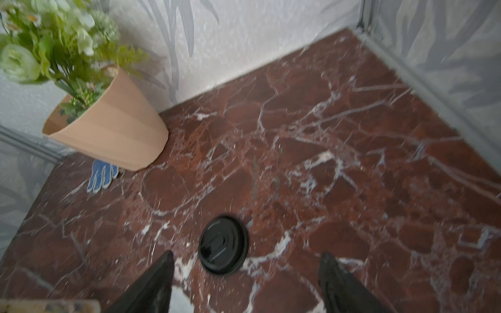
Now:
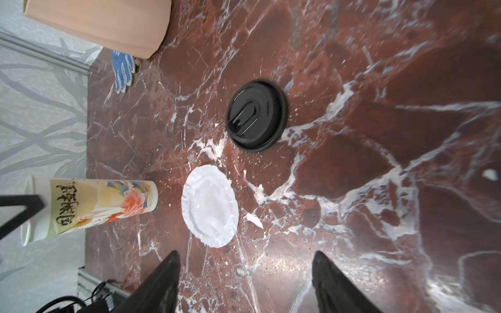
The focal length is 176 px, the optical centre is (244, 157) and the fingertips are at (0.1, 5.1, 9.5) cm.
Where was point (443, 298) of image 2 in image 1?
out of view
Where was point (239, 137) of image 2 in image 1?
[209, 263]
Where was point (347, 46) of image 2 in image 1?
[285, 206]
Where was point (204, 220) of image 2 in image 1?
out of view
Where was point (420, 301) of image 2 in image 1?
out of view
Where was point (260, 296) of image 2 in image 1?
out of view
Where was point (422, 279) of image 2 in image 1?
out of view
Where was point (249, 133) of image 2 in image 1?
[218, 260]
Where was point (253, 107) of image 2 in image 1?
[223, 238]
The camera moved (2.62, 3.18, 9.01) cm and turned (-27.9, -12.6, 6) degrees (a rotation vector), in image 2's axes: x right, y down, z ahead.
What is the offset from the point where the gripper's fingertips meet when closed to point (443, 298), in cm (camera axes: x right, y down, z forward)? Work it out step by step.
Match in image 1: out of view, so can't triangulate
Depth by eye: about 13.3 cm
Right of the camera: about 15.1 cm
Down from the camera: about 9.9 cm
From the fingertips = (right, down, depth) - fingertips = (15.1, 9.9, 13.3) - (0.1, 5.1, 9.5) = (15.0, 4.8, 3.8) cm
Would the fingertips close on that exact spot? no
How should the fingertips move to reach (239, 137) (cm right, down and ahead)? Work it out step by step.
Match in image 1: (209, 263)
Lens distortion: small, but non-square pixels can throw off triangulation
Depth by eye: about 22.6 cm
Right of the camera: about -0.7 cm
Down from the camera: about -2.4 cm
From the fingertips = (right, down, depth) - fingertips = (-0.7, -2.4, 22.6) - (0.1, 5.1, 9.5) = (-0.8, -7.5, 13.1) cm
Would the fingertips close on that exact spot? no
